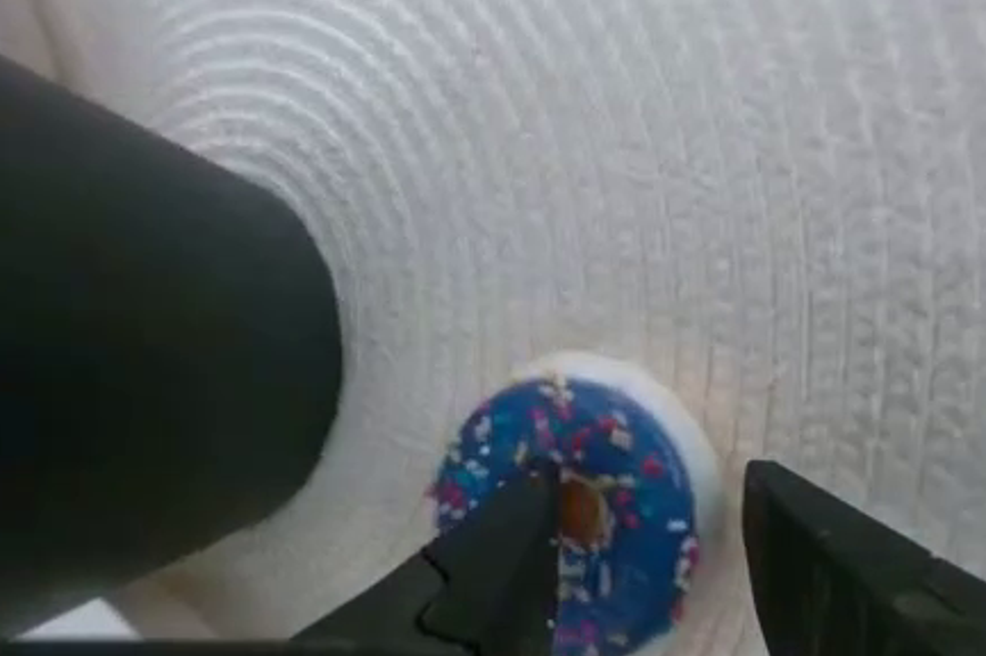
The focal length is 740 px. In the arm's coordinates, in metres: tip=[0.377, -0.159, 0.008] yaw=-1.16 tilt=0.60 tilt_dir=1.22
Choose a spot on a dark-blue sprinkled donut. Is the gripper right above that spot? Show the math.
Dark-blue sprinkled donut: at (570, 529)
Where the gripper would land: (650, 515)
Gap right in the image: about -0.011 m
Gap up in the image: about -0.002 m
Image right, in the arm's axes = (cos(yaw), sin(yaw)) = (cos(-1.16), sin(-1.16)) = (0.399, -0.917)
Image up, in the arm's axes = (-sin(yaw), cos(yaw)) = (0.917, 0.399)
Move = gap right * image right + gap up * image up = -0.011 * (0.399, -0.917) + (-0.002) * (0.917, 0.399) = (-0.006, 0.009) m
New position = tip + move = (0.377, -0.159) + (-0.006, 0.009) = (0.371, -0.150) m
Distance to move = sqrt((-0.006)^2 + 0.009^2) = 0.011 m
Lined up (within 0.02 m)? 0.011 < 0.02, so yes
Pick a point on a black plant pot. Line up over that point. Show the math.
Black plant pot: at (58, 345)
Where the gripper would land: (650, 515)
Gap right in the image: about -0.065 m
Gap up in the image: about 0.023 m
Image right, in the arm's axes = (cos(yaw), sin(yaw)) = (cos(-1.16), sin(-1.16)) = (0.399, -0.917)
Image up, in the arm's axes = (-sin(yaw), cos(yaw)) = (0.917, 0.399)
Move = gap right * image right + gap up * image up = -0.065 * (0.399, -0.917) + 0.023 * (0.917, 0.399) = (-0.005, 0.069) m
New position = tip + move = (0.377, -0.159) + (-0.005, 0.069) = (0.372, -0.090) m
Distance to move = sqrt((-0.005)^2 + 0.069^2) = 0.069 m
Lined up to begin with (within 0.02 m)? 0.069 >= 0.02, so no
